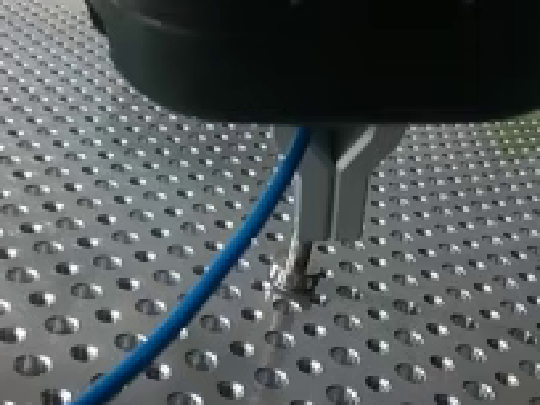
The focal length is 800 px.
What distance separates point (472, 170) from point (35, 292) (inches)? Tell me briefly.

Close to 10.5 inches.

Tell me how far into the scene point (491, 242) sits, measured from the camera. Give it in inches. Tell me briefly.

Close to 13.8 inches.

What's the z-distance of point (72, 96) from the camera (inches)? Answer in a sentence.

Point (72, 96) sits about 16.0 inches away.

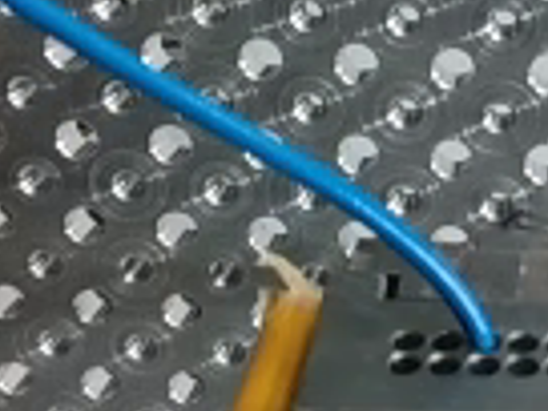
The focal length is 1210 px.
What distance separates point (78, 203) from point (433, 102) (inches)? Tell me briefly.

Close to 3.2 inches.

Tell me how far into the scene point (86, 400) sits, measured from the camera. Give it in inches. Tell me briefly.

Close to 11.7 inches.

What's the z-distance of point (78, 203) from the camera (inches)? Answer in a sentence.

Point (78, 203) sits about 10.9 inches away.

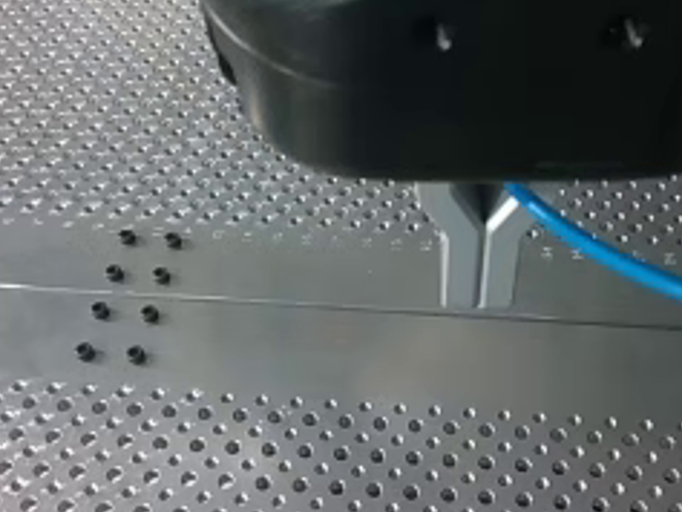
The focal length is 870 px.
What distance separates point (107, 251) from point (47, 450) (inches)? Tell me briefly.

Close to 5.6 inches.

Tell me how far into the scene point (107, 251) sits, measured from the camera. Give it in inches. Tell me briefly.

Close to 23.0 inches.

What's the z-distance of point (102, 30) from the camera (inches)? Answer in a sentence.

Point (102, 30) sits about 29.1 inches away.

